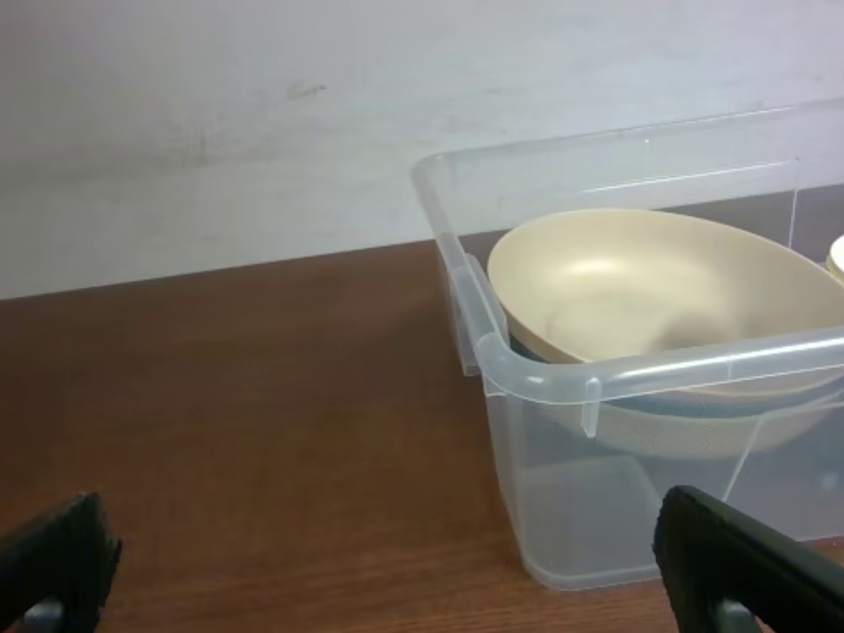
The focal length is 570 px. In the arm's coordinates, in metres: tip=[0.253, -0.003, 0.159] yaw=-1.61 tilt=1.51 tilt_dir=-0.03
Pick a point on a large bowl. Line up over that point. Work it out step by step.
Large bowl: pixel (670, 289)
Spot straight below the gripper: below the image
Offset right in the image ≈ 0.184 m
Offset up in the image ≈ 0.293 m
Image right, in the arm's axes = (cos(yaw), sin(yaw)) = (cos(-1.61), sin(-1.61)) = (-0.039, -0.999)
Image up, in the arm's axes = (-sin(yaw), cos(yaw)) = (0.999, -0.039)
Move = offset right × image right + offset up × image up = 0.184 × (-0.039, -0.999) + 0.293 × (0.999, -0.039) = (0.286, -0.195) m
Goal = tip + move = (0.253, -0.003) + (0.286, -0.195) = (0.539, -0.198) m
Length of the move = √(0.286² + (-0.195)²) = 0.346 m
Lined up before moving (within 0.02 m)? 0.346 ≥ 0.02, so no
